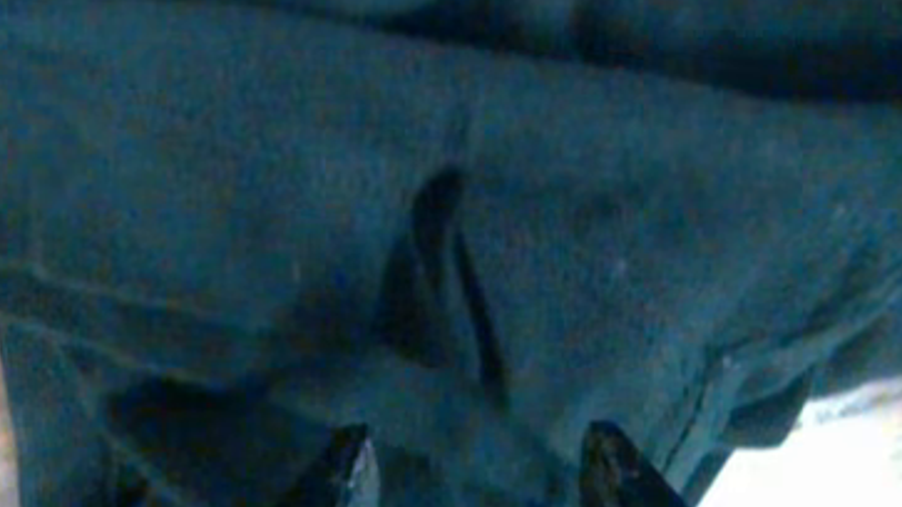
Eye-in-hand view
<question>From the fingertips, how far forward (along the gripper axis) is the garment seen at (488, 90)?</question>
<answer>Approximately 0.045m.</answer>
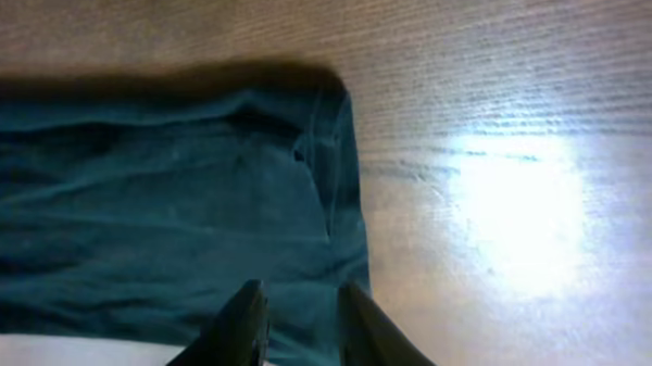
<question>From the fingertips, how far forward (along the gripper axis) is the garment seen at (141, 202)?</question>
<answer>Approximately 0.090m.</answer>
